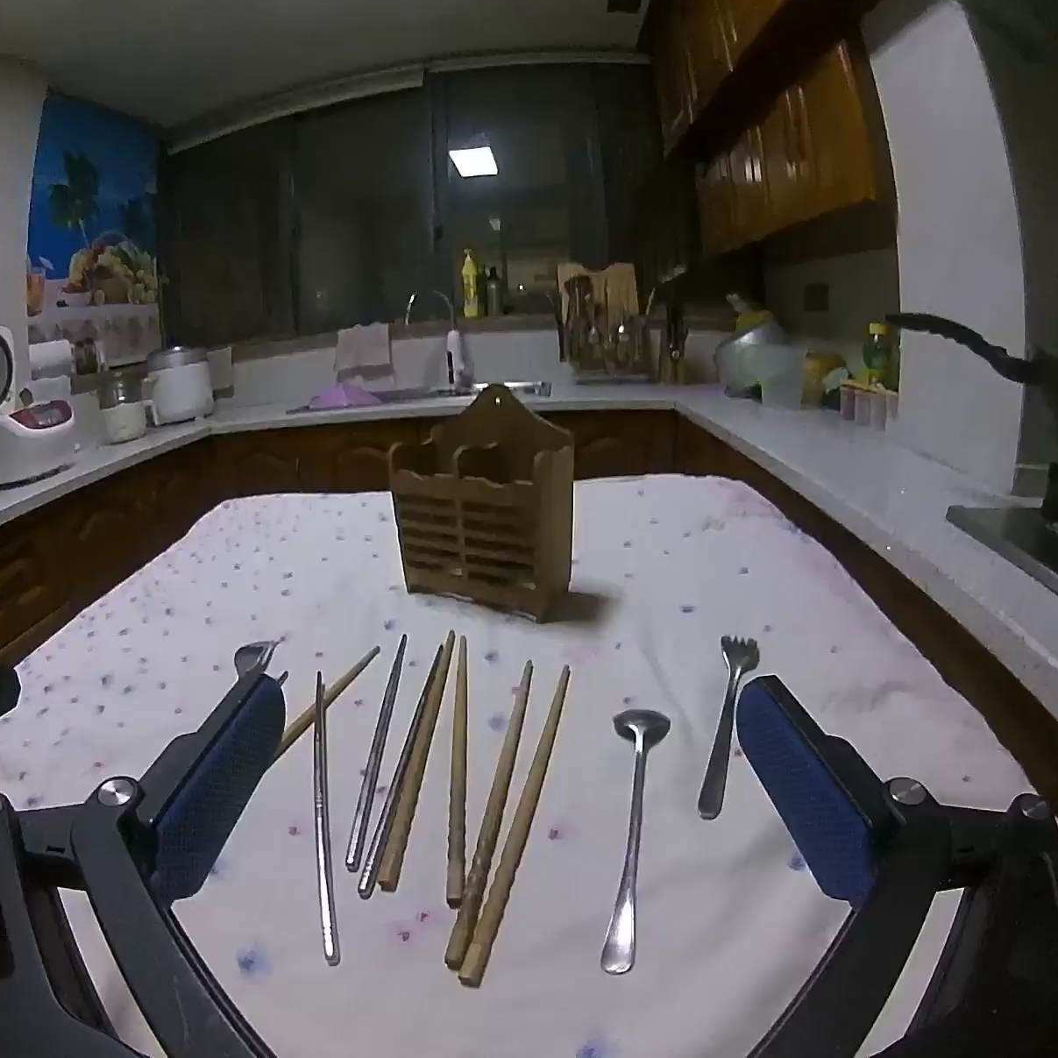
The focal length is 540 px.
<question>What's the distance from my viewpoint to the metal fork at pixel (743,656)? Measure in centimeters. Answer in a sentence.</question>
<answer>The metal fork at pixel (743,656) is at a depth of 36 centimeters.</answer>
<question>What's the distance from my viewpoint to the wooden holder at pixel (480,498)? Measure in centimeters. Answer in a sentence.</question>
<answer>The wooden holder at pixel (480,498) is at a depth of 43 centimeters.</answer>
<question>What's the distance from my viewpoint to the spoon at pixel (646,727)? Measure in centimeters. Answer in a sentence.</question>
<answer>The spoon at pixel (646,727) is at a depth of 30 centimeters.</answer>
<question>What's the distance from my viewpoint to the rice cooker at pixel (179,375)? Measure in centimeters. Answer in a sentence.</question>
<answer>The rice cooker at pixel (179,375) is at a depth of 162 centimeters.</answer>
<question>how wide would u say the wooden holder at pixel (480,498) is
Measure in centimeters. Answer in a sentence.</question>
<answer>The width of the wooden holder at pixel (480,498) is 16 centimeters.</answer>
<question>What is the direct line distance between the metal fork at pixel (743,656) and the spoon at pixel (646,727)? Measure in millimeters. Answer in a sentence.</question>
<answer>The actual distance between the metal fork at pixel (743,656) and the spoon at pixel (646,727) is close to 108 millimeters.</answer>
